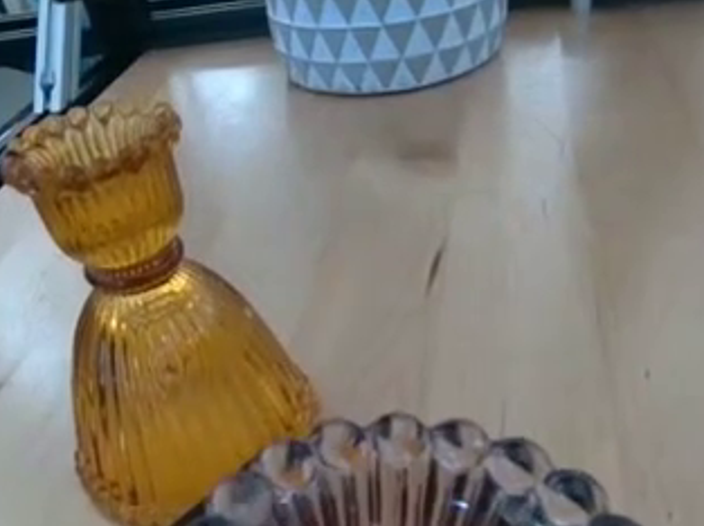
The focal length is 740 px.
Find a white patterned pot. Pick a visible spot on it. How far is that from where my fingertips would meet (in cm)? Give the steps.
Where the fingertips would meet: pixel (378, 493), depth ≈ 10.9 cm
White patterned pot: pixel (385, 28), depth ≈ 35.2 cm
Ahead = object depth − fingertip depth = 35.2 − 10.9 = 24.3 cm
Right of the fingertips ≈ 2.7 cm
Down from the fingertips ≈ -18.2 cm
Straight-line distance = √(ahead² + right² + down²) = √(24.3² + 2.7² + (-18.2)²) = 30.5 cm
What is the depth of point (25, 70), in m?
0.537
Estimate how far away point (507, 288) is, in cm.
23.8
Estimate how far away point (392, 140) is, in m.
0.335
